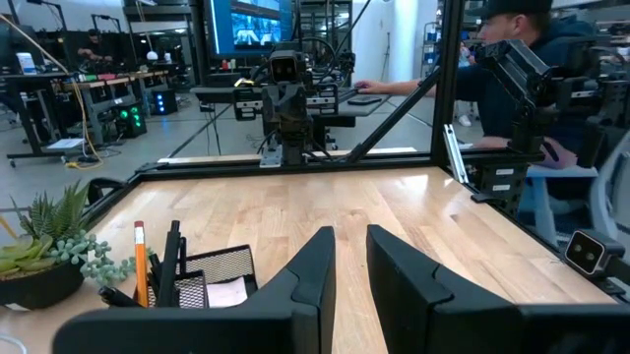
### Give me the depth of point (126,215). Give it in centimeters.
57.8

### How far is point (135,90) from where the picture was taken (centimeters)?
486.7

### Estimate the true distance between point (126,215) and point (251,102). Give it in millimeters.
308

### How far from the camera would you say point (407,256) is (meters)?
0.080

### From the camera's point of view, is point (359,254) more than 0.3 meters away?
yes

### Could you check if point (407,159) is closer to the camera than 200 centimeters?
yes

